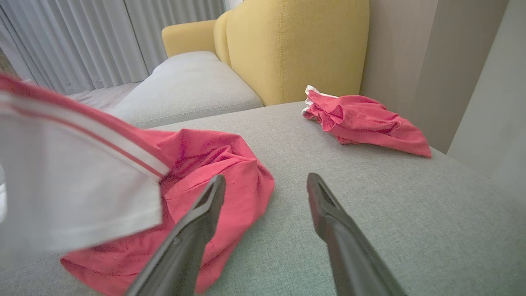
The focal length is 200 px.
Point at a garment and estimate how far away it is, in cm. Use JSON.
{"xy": [108, 179], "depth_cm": 16.9}
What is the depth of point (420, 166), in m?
0.26
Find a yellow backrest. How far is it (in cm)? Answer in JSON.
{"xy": [294, 46], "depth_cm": 56.6}
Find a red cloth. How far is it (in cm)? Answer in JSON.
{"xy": [355, 118], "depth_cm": 27.4}
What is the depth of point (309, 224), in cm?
20.0
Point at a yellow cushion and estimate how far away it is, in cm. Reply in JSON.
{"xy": [220, 27], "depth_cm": 160.3}
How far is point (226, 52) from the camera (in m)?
1.60
